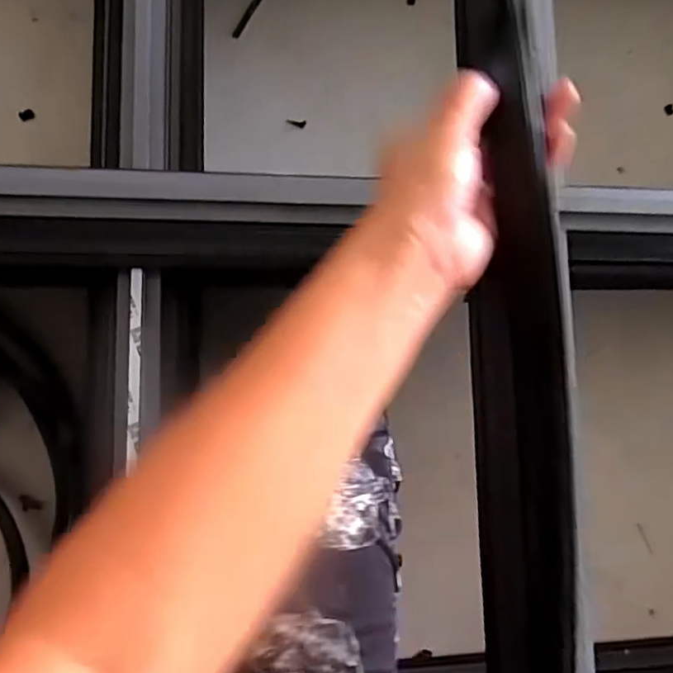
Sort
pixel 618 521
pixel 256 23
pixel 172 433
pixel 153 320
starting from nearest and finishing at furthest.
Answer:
1. pixel 172 433
2. pixel 153 320
3. pixel 256 23
4. pixel 618 521

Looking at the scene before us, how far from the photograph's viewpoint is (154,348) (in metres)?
0.508

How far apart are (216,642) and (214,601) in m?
0.015

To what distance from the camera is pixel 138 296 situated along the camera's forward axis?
499 millimetres

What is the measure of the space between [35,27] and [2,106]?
0.119 metres

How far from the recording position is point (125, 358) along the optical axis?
1.629ft

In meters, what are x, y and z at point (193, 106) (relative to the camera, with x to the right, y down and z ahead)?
(-0.153, -0.244, 0.637)

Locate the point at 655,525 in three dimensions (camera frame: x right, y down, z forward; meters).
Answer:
(0.476, 0.284, 0.951)

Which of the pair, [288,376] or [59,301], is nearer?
[288,376]

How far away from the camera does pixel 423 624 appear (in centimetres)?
84.7

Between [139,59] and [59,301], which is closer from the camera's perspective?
[139,59]

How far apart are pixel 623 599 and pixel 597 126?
0.736m

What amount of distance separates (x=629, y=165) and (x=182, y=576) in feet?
3.268

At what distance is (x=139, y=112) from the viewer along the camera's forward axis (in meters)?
0.524

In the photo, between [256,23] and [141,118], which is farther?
[256,23]

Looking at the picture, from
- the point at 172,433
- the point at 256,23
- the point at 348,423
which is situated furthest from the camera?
the point at 256,23

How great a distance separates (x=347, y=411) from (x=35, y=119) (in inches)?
29.17

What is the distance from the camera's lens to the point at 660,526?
3.123 ft

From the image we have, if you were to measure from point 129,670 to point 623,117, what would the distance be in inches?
42.14

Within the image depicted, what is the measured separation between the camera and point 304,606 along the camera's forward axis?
0.297 metres

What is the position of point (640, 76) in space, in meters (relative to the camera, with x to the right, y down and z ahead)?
(0.482, -0.415, 1.008)

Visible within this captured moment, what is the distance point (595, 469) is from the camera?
3.202ft

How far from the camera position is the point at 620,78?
100.9cm
